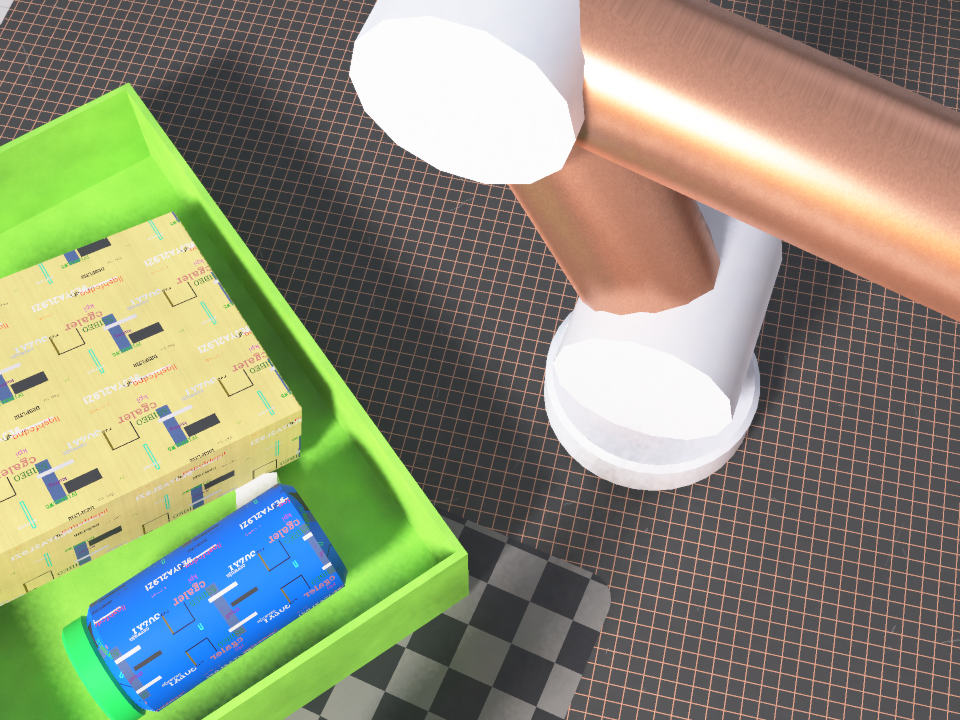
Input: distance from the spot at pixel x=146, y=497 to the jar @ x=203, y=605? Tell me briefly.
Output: Straight line: 2.9 inches.
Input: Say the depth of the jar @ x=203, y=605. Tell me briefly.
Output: 26.5 inches from the camera.
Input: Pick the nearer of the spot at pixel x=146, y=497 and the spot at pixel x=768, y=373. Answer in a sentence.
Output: The spot at pixel x=146, y=497 is nearer.
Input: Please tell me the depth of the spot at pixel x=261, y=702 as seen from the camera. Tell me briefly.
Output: 26.3 inches or so.
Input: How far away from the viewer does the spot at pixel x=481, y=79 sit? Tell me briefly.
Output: About 20.1 inches.
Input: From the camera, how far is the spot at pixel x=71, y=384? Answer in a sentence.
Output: Its depth is about 28.2 inches.
